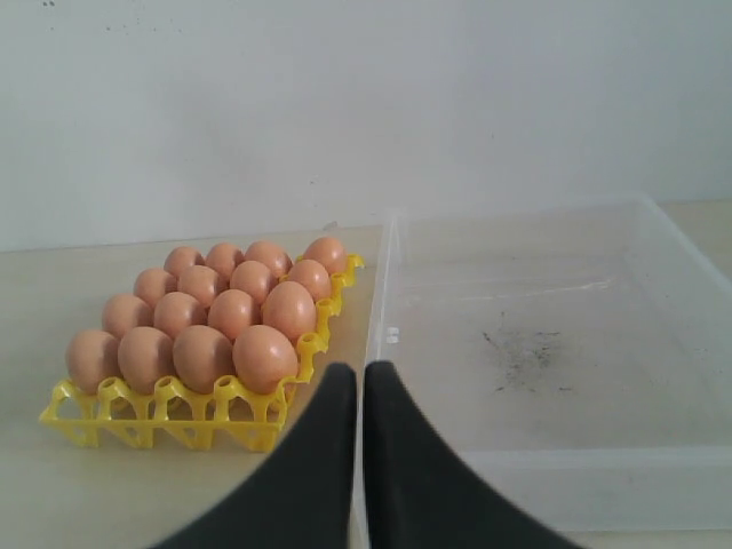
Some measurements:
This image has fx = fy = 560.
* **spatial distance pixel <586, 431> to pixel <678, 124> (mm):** 384
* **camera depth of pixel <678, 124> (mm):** 592
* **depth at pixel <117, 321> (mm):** 480
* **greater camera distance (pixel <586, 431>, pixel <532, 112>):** pixel <532, 112>
